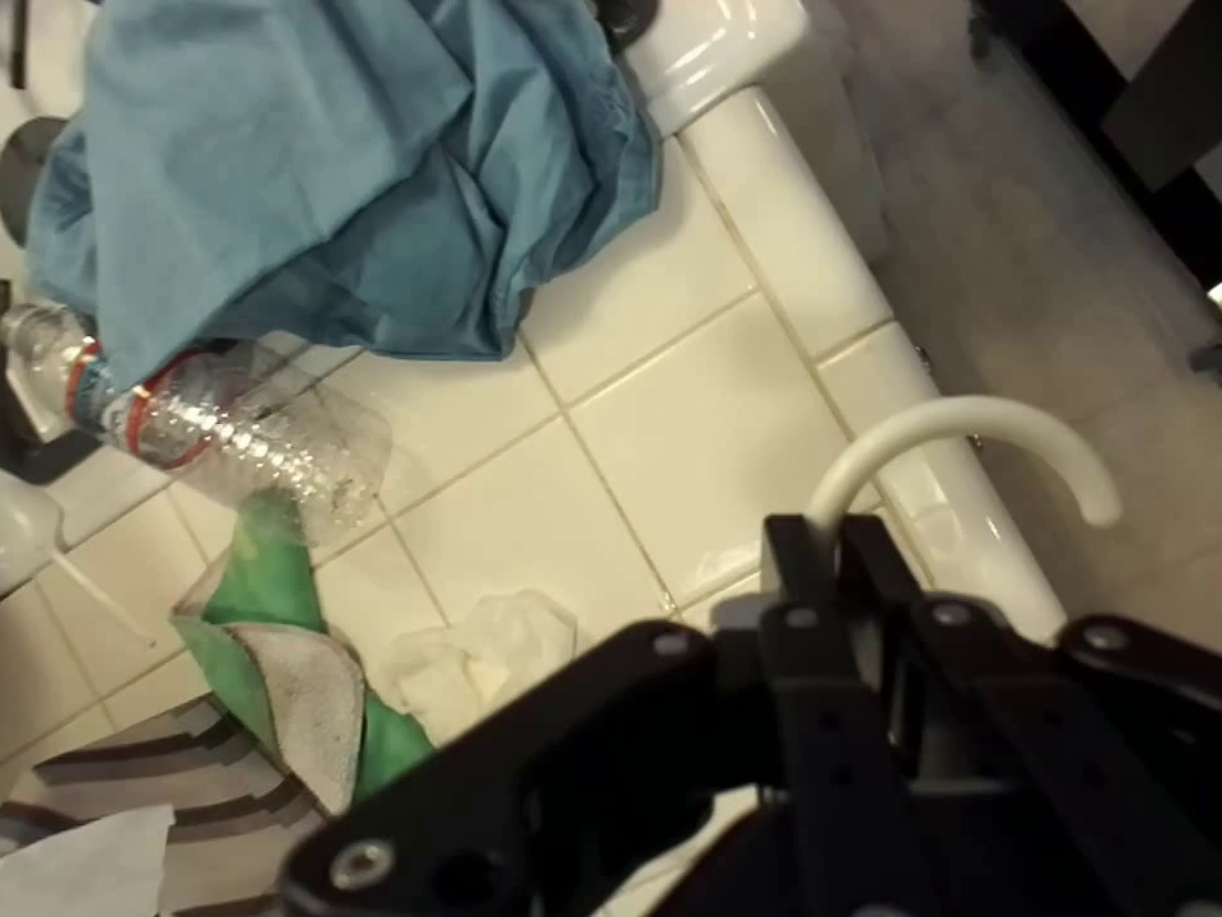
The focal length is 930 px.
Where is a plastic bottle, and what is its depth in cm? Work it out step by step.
Location: (233, 422)
Edge pixels: (18, 307), (376, 494)
Size in pixels = sqrt((376 - 18)^2 + (494 - 307)^2) = 404 px
True size ≈ 19.5 cm
Depth = focal length * true size / size in pixels = 930 * 19.5 / 404 = 44.9 cm
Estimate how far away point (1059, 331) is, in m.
1.26
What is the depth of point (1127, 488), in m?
1.25
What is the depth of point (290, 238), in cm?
39.5
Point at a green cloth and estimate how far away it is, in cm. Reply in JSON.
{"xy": [262, 594], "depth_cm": 49.1}
